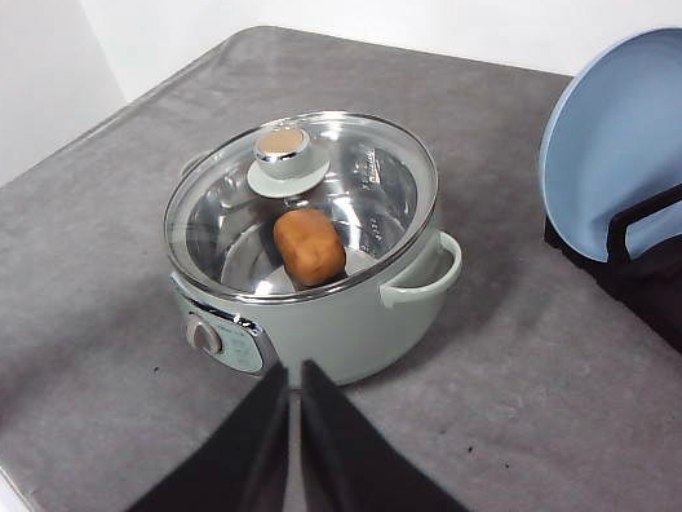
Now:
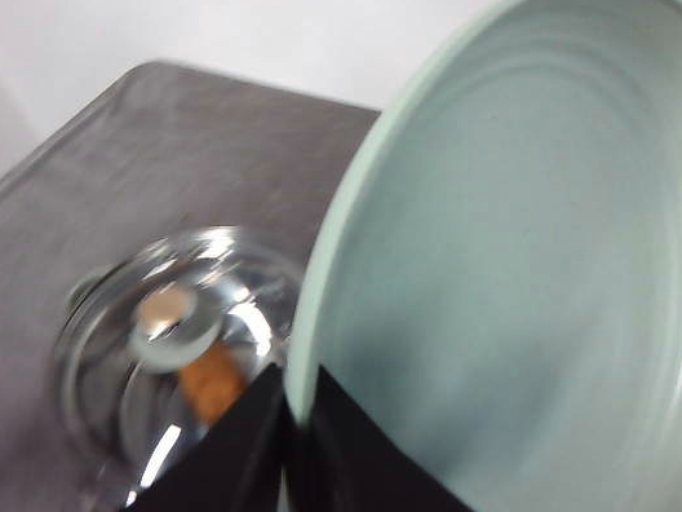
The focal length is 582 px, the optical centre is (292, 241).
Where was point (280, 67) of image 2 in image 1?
[380, 22]
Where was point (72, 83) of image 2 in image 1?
[176, 58]
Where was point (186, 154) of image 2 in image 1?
[285, 96]
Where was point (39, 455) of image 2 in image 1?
[138, 324]
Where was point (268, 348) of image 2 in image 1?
[363, 234]
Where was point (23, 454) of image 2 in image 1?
[124, 322]
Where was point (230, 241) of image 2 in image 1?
[338, 119]
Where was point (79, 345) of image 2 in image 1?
[192, 203]
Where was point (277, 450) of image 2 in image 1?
on the gripper
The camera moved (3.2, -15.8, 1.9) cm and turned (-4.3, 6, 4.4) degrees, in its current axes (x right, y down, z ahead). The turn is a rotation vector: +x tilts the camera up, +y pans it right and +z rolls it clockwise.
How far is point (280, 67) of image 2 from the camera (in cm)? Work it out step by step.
Match in image 1: (380, 22)
Lens distortion: small
Corrected for the turn = (380, 22) rotated by (4.3, -6, -4.4) degrees = (301, -31)
Shift in y = -31 - 67 = -98 px
Pixels from centre = -31 - 241 = -272 px
Depth = (focal length · move down - pixels from centre · move ahead) / shift = (582 · (-15.8) - (-272) · 1.9) / (-98) = (-9195.6 - (-516.8)) / (-98) = -8678.8 / (-98) = 88.6 cm
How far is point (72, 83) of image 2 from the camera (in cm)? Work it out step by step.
Match in image 1: (176, 58)
Lens distortion: small
Corrected for the turn = (176, 58) rotated by (4.3, -6, -4.4) degrees = (91, 15)
Shift in y = 15 - 83 = -68 px
Pixels from centre = 15 - 241 = -226 px
Depth = (focal length · move down - pixels from centre · move ahead) / shift = (582 · (-15.8) - (-226) · 1.9) / (-68) = (-9195.6 - (-429.4)) / (-68) = -8766.2 / (-68) = 128.9 cm
